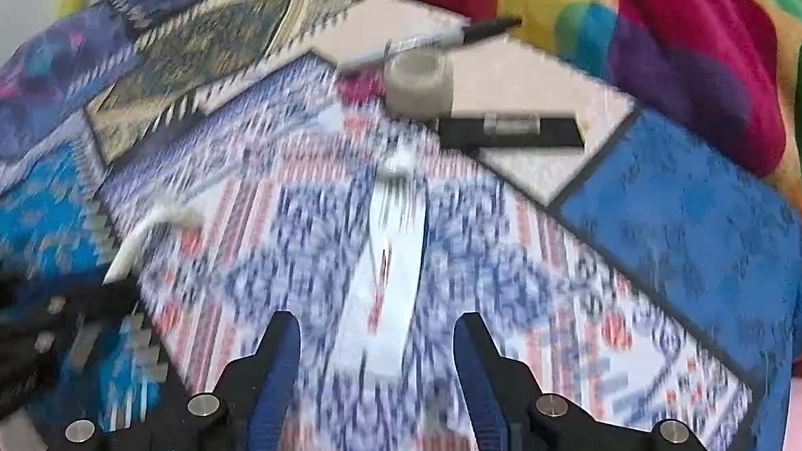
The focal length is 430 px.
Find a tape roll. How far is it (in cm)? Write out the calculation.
Location: (420, 74)
Edge pixels: (385, 86), (453, 82)
Size in the image = √((453 - 385)² + (86 - 82)²) = 68 px
Real size ≈ 3.5 cm
Depth = focal length × real size / size in the image = 430 × 3.5 / 68 = 22.1 cm
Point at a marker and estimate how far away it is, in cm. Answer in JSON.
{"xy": [478, 30], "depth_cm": 25.1}
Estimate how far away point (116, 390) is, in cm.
15.7
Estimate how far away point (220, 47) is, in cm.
31.3
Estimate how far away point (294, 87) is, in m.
0.256
